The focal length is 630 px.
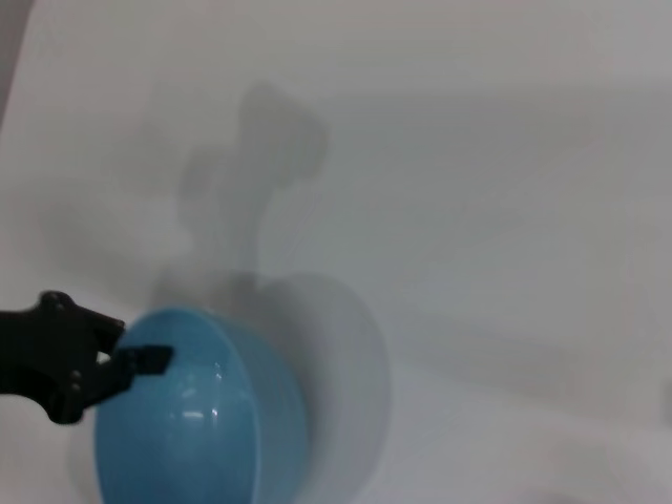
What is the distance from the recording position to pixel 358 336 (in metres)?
0.381

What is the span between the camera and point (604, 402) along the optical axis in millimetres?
291

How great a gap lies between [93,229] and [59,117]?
0.156 meters

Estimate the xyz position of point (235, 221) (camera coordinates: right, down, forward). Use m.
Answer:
(-0.079, -0.024, 0.466)

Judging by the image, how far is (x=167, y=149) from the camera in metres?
0.534

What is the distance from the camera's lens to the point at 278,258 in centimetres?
43.3

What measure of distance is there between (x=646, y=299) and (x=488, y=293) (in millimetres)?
75

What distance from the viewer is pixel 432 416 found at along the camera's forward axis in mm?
342

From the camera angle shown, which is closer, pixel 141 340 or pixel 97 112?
pixel 141 340

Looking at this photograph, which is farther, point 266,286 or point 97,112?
point 97,112

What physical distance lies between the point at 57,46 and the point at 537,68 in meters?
0.556

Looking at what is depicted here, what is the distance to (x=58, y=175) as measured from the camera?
63.9 centimetres

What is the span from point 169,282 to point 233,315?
0.263 feet

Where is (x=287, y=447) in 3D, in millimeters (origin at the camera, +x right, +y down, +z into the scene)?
(-29, 102, 335)

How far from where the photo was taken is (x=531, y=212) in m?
0.328

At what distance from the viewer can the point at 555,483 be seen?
298mm

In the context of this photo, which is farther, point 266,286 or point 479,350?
point 266,286

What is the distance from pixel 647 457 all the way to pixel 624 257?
88 mm

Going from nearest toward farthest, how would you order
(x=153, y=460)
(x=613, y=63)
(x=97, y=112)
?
(x=613, y=63), (x=153, y=460), (x=97, y=112)

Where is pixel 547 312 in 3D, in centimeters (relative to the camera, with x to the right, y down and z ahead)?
(10.0, 2.9, 31.4)

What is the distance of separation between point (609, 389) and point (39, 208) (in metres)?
0.571

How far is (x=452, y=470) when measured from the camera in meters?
0.330

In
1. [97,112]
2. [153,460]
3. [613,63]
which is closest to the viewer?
[613,63]
